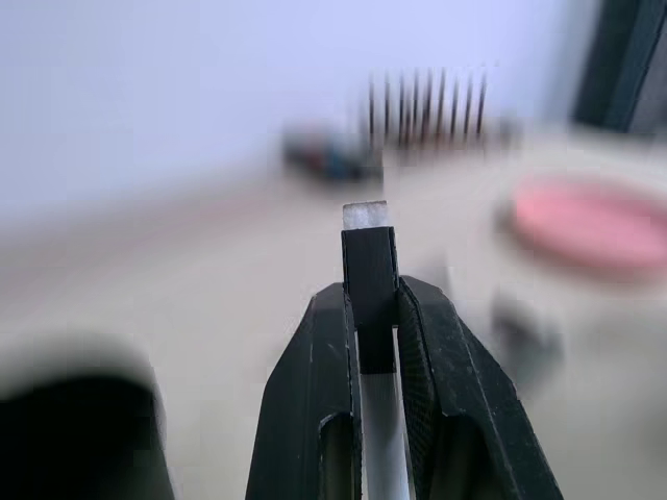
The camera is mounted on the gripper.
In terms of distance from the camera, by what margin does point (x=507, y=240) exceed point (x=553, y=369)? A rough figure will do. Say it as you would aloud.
One hundred fifty-three millimetres.
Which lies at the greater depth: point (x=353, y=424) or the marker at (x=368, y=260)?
The marker at (x=368, y=260).
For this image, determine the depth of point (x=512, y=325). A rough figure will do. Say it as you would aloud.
Three hundred twenty-two millimetres.
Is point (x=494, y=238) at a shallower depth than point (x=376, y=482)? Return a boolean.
False
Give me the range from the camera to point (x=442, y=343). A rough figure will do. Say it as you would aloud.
Seventy-one millimetres.
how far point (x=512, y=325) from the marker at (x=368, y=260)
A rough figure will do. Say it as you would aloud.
Two hundred sixty-eight millimetres.
